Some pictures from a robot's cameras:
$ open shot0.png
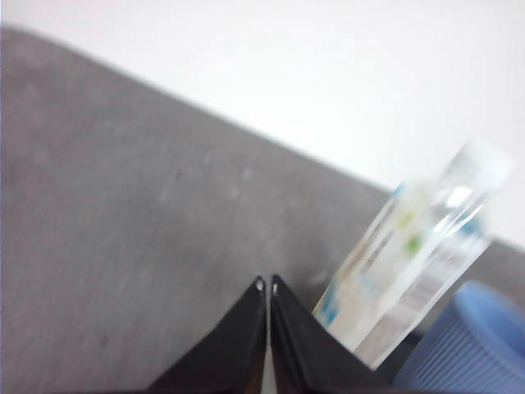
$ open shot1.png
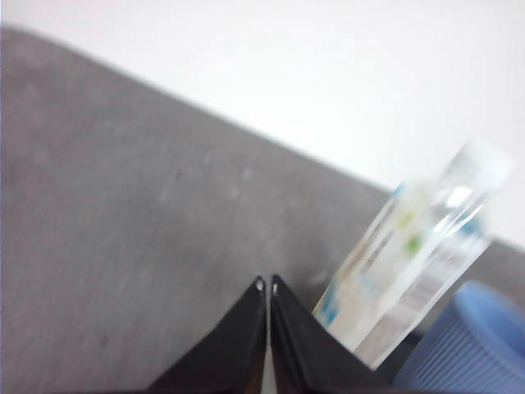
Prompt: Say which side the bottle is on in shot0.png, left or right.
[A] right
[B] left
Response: A

